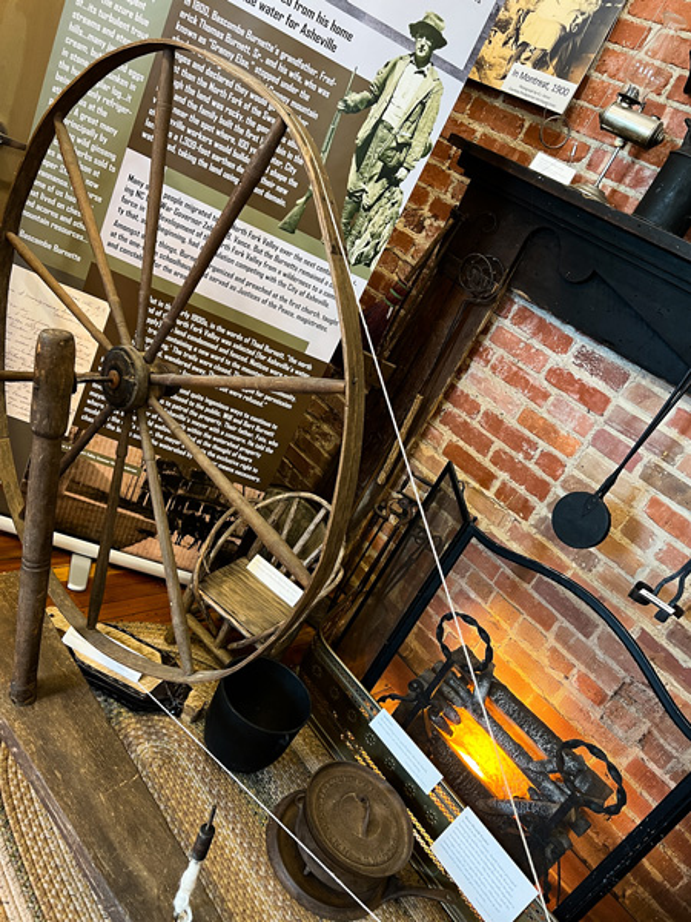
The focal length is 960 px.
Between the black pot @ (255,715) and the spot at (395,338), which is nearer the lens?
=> the black pot @ (255,715)
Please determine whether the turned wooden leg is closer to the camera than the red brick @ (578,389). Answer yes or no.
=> yes
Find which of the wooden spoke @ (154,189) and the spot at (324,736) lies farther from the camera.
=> the spot at (324,736)
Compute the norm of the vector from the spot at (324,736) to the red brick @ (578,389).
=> 1.08m
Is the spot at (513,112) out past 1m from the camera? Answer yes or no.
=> yes
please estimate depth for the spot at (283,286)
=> 2.35m
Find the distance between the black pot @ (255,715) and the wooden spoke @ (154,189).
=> 1.20m
